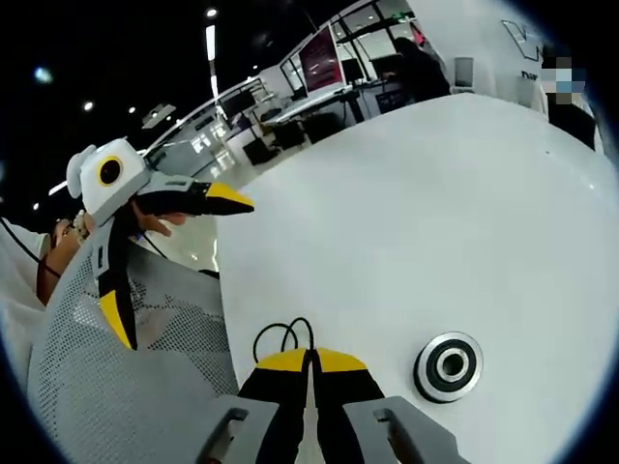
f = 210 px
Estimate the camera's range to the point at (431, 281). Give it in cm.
13.7 cm.
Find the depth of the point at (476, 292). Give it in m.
0.113 m.
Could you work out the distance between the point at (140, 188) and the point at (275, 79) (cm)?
587.8 cm.
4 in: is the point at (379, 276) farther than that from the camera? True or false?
True.
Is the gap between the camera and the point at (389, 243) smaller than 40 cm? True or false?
True.
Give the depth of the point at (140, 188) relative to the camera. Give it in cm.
15.1 cm.
